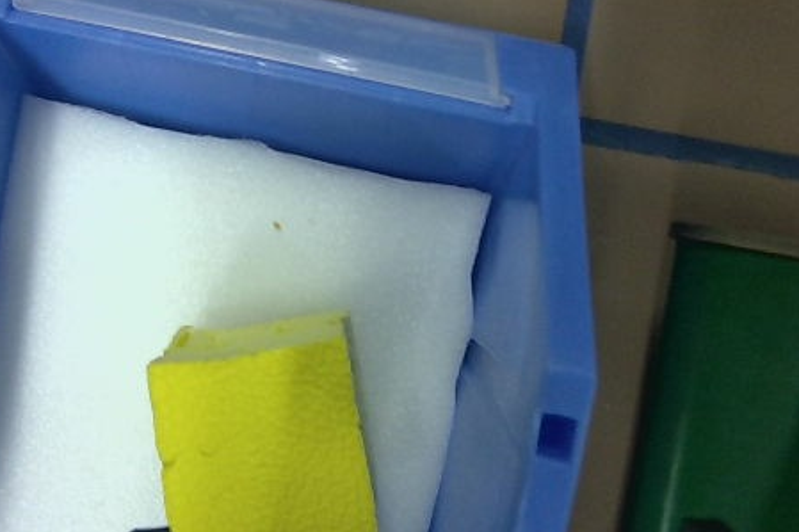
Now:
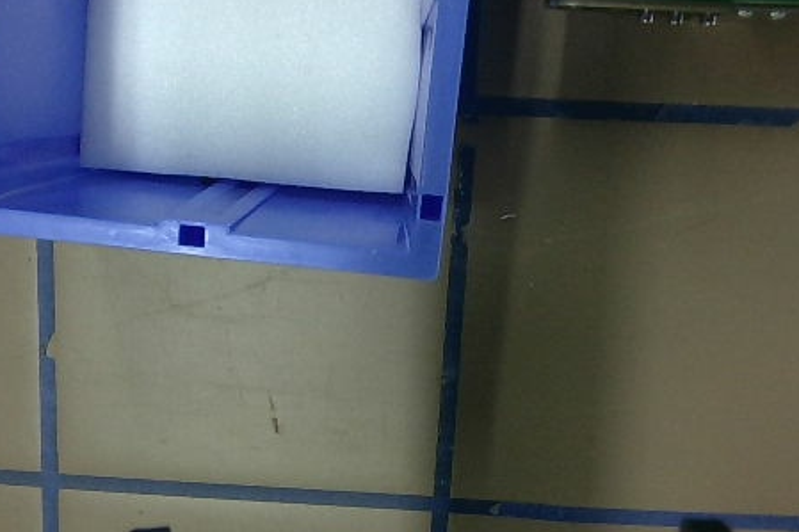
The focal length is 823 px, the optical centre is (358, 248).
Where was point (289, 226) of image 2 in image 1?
out of view
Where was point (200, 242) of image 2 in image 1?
out of view
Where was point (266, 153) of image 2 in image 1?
out of view
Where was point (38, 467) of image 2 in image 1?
out of view
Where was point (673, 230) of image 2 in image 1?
out of view
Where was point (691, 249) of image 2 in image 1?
out of view
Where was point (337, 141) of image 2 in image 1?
out of view
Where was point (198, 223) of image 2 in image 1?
out of view
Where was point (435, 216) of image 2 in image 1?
out of view
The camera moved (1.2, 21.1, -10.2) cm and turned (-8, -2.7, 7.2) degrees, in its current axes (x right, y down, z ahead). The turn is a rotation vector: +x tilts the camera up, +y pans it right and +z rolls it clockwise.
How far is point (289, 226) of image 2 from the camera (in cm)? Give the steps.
In image 1: out of view, so can't triangulate
Depth by eye ≈ 35.9 cm
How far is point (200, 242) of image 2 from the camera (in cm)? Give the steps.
In image 1: out of view, so can't triangulate
Depth by eye ≈ 33.3 cm
